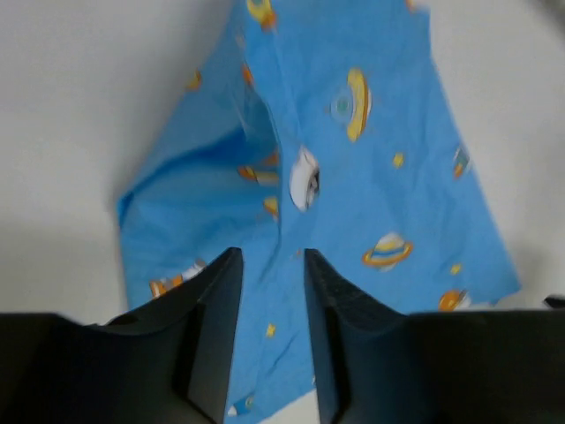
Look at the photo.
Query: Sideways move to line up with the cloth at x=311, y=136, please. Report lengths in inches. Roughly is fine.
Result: Right by 1 in.
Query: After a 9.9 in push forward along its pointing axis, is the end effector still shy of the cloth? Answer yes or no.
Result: No.
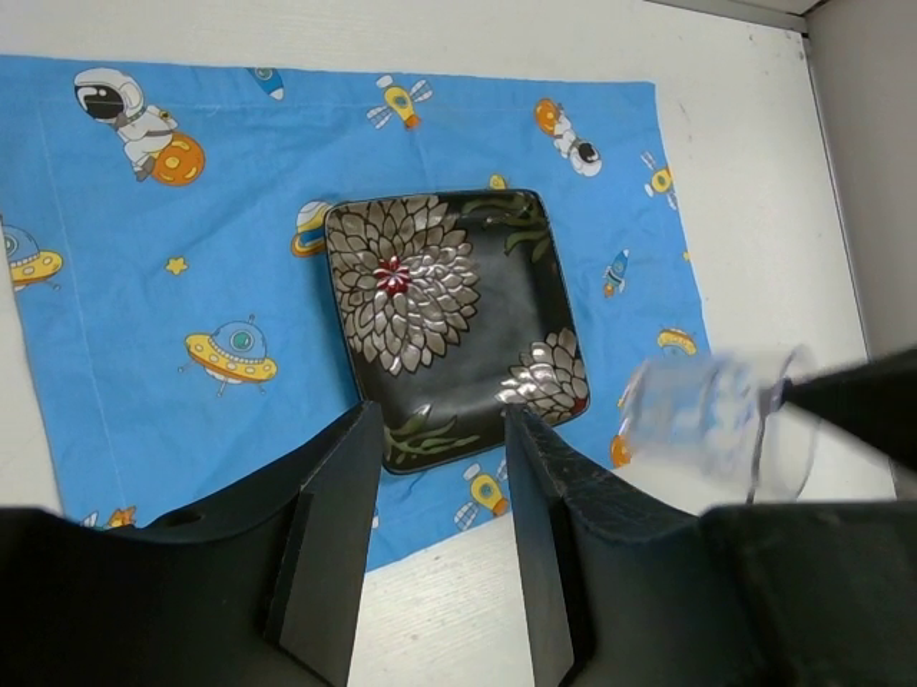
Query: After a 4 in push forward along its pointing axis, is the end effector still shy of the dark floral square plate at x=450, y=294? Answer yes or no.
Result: Yes.
